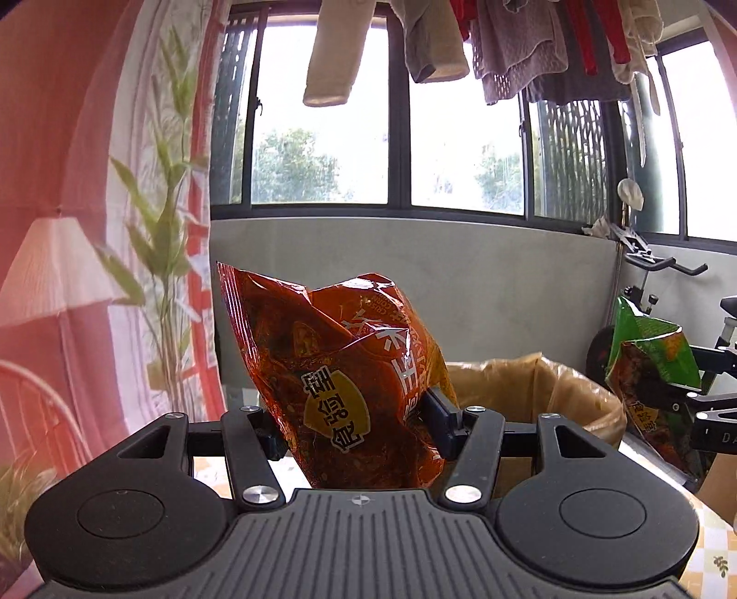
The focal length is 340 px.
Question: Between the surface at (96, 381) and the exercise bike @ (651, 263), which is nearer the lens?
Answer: the surface at (96, 381)

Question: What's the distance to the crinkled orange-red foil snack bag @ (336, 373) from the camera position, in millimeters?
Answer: approx. 113 millimeters

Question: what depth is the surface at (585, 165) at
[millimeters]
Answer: approx. 1720 millimeters

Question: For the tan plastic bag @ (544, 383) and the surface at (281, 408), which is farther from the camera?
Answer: the tan plastic bag @ (544, 383)

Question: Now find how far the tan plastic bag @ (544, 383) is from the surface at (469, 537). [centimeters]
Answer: approx. 43.3 centimeters

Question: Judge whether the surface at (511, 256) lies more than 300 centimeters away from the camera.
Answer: no

